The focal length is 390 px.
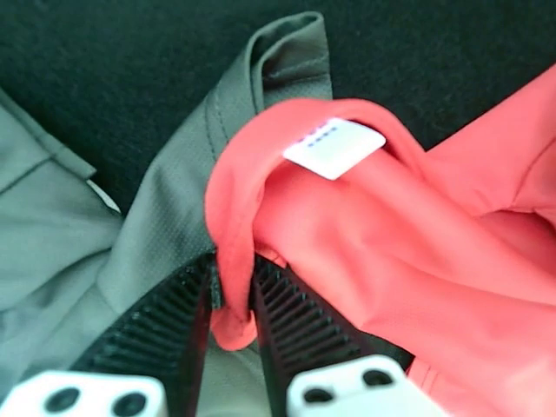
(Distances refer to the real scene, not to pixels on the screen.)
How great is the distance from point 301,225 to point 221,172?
0.035m

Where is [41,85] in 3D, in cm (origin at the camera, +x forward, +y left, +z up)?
(13.0, 7.5, 3.9)

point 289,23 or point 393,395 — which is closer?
point 393,395

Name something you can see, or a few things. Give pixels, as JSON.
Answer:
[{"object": "label", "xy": [334, 146]}]

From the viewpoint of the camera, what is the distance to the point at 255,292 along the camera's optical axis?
113 millimetres

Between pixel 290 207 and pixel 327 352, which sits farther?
pixel 290 207

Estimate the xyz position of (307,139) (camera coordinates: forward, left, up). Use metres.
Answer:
(0.120, -0.012, 0.019)

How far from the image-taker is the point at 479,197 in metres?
0.147

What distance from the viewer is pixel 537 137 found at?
140 millimetres

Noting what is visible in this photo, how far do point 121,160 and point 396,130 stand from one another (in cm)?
9.5

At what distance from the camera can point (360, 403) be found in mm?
71

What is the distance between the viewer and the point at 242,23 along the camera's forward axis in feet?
0.406

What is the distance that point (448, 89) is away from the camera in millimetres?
136

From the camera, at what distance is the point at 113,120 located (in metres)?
0.135

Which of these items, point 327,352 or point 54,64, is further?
point 54,64

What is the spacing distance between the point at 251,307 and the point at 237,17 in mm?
89

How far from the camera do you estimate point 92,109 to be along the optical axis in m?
0.133

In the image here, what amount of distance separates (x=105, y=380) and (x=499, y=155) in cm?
14.2
